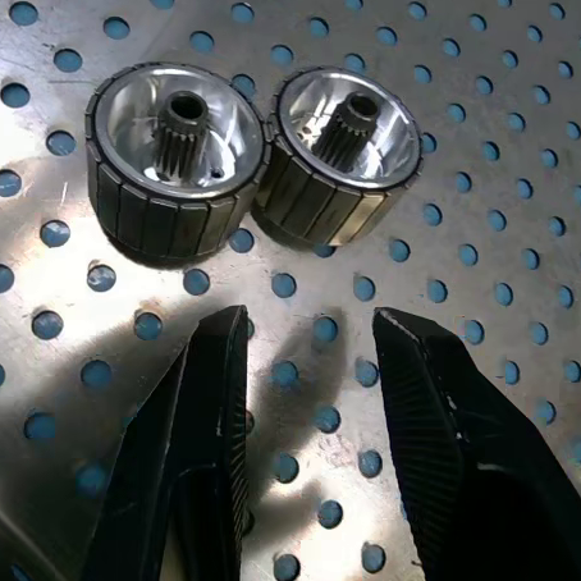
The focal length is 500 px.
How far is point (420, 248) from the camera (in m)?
0.13
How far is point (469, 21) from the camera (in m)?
0.16
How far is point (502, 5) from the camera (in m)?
0.16
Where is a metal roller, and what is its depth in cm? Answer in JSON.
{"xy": [178, 149], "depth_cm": 9.5}
